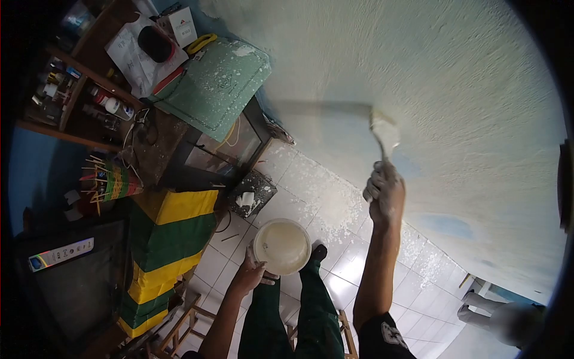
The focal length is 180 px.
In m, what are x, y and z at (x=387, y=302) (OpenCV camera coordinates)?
(0.193, 0.232, 0.276)

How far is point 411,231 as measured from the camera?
3.512ft

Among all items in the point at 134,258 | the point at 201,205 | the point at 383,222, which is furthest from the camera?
the point at 201,205

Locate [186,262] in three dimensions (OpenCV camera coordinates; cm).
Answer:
(-46.9, 34.3, 67.8)

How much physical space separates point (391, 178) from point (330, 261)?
3.139 feet

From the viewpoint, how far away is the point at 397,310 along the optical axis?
105.8 cm

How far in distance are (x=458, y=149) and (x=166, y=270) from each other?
97.0cm

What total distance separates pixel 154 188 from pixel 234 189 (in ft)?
1.781

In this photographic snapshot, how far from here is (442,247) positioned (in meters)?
1.020

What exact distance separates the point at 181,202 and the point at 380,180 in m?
0.521

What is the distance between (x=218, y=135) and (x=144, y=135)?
202 millimetres

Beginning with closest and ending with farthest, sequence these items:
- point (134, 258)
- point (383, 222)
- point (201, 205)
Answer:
point (383, 222)
point (134, 258)
point (201, 205)

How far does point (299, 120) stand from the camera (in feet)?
2.117

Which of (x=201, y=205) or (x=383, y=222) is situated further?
(x=201, y=205)

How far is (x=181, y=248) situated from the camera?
23.45 inches

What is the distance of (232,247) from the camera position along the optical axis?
1.079 metres

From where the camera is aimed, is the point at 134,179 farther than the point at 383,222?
Yes

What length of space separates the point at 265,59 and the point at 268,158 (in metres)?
0.762

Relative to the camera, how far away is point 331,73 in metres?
0.314

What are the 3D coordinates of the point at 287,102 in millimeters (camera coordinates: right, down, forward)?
(-12, -274, 563)

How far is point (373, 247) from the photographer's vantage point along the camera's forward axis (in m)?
0.294

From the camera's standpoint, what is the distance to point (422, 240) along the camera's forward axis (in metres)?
1.061
